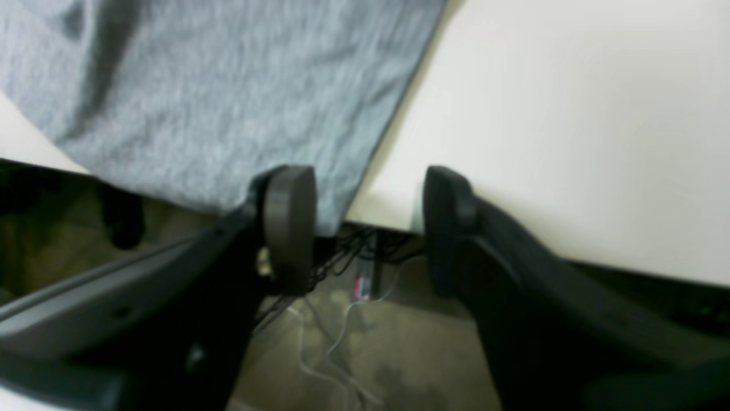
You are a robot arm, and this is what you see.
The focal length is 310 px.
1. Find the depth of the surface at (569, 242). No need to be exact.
About 5 in
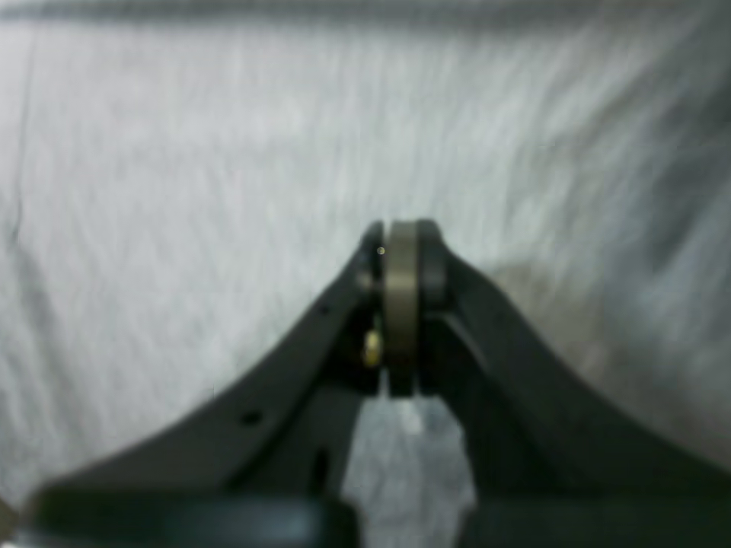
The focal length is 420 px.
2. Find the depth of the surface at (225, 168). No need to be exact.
About 7 in
